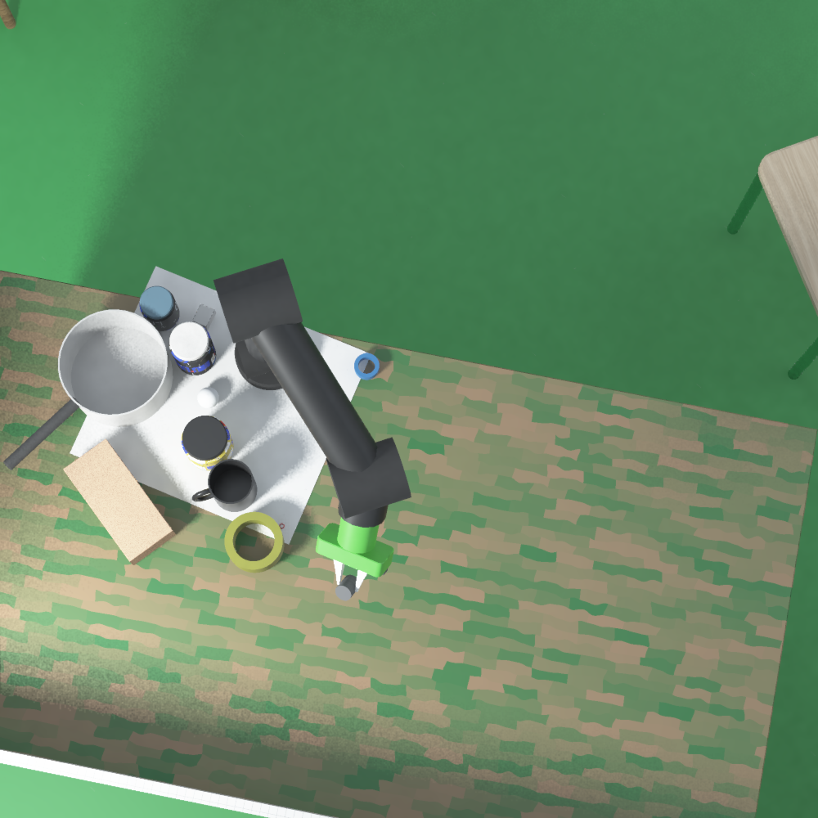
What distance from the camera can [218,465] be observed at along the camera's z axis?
3.605 metres

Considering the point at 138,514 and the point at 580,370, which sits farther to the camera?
the point at 580,370

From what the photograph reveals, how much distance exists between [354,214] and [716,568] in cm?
150.8

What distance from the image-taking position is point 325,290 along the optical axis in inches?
185.95

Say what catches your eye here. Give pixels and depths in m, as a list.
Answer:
- mug [230,486]: 3.686 m

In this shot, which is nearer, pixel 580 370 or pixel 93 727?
pixel 93 727

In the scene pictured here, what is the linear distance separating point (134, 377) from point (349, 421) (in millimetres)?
779

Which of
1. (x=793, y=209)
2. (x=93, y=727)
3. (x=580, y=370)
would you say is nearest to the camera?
(x=93, y=727)

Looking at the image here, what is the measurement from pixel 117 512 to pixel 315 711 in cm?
51.1

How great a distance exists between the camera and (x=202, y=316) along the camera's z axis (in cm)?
372.8

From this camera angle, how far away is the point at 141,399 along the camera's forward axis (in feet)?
12.199

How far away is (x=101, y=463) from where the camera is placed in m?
3.639

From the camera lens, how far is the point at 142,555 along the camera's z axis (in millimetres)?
3629

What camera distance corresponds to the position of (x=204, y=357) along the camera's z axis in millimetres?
3629

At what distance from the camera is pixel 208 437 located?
3.604 m

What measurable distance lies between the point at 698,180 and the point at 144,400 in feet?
5.536

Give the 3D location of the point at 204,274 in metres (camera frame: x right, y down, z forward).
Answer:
(-0.486, -0.321, 4.730)

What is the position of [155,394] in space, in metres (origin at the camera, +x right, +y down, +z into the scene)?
(-0.462, -0.026, 3.607)
